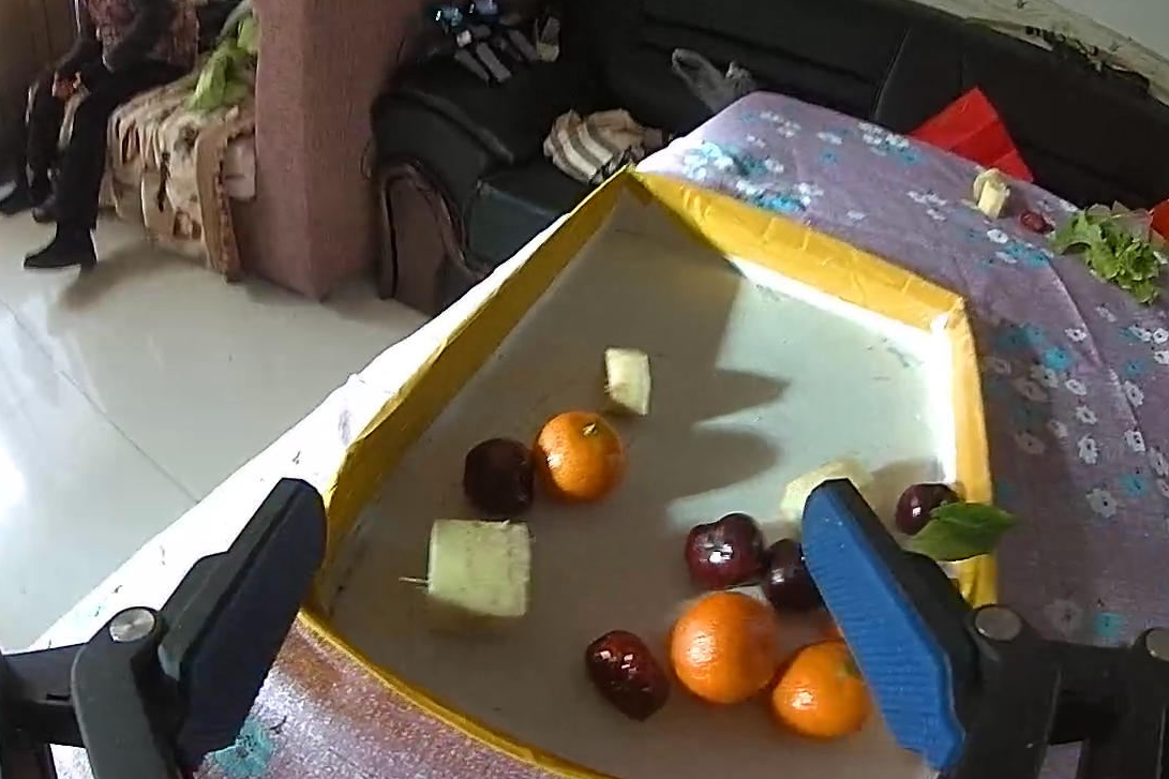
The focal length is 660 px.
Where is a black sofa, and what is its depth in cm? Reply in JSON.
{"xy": [784, 33], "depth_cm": 141.1}
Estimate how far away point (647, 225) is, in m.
0.404
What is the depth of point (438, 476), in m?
0.246
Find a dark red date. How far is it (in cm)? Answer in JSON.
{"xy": [625, 674], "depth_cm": 17.8}
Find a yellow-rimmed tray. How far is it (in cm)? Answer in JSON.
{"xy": [848, 256], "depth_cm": 36.9}
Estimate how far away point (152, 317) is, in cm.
141.5
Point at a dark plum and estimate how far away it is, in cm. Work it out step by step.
Location: (497, 474)
Edge pixels: (462, 478), (537, 478)
Span in pixels = 537 - 462 = 75 px
Actual span ≈ 2.7 cm
Distance = focal length · actual span / span in pixels = 660 · 2.7 / 75 = 23.8 cm
